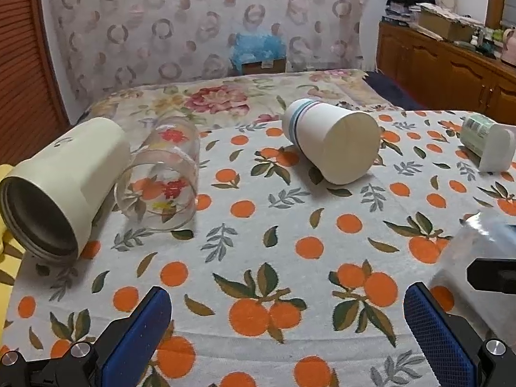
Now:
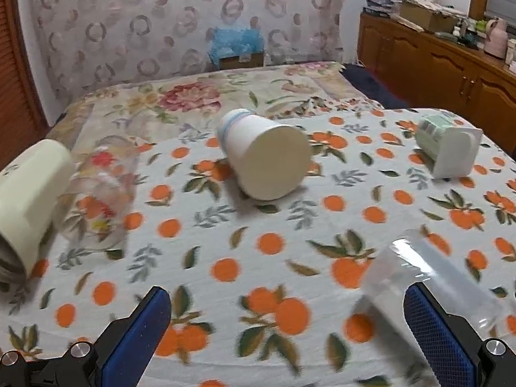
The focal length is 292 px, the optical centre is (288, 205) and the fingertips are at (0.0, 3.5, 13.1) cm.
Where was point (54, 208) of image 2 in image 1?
[109, 186]
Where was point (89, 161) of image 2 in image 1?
[155, 137]
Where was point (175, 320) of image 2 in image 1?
[261, 298]
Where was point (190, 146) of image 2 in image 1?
[249, 135]
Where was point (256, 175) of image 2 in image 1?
[332, 159]
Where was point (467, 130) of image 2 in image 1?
[508, 128]
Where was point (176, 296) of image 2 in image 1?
[258, 275]
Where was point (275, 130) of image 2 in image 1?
[352, 116]
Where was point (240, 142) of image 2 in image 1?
[316, 128]
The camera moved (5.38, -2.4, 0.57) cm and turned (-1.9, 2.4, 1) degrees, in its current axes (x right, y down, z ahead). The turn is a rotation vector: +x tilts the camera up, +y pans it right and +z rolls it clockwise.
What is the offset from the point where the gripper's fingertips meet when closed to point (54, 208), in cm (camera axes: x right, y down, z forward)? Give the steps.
In image 1: (109, 186)
Lens distortion: too large to triangulate
Depth by eye: about 21.1 cm
Right of the camera: about -22.3 cm
Down from the camera: about 0.3 cm
From the fingertips = (right, down, depth) - fingertips = (-22.3, 0.3, 21.1) - (0.0, 3.5, 13.1) = (-22.3, -3.2, 8.0) cm
Between the fingers? no
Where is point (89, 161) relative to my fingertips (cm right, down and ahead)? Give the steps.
In image 1: (155, 137)
Lens distortion: too large to triangulate
Depth by eye: about 20.8 cm
Right of the camera: about -17.3 cm
Down from the camera: about -3.8 cm
From the fingertips = (right, down, depth) - fingertips = (-17.3, -3.8, 20.8) - (0.0, 3.5, 13.1) = (-17.3, -7.3, 7.7) cm
Between the fingers? no
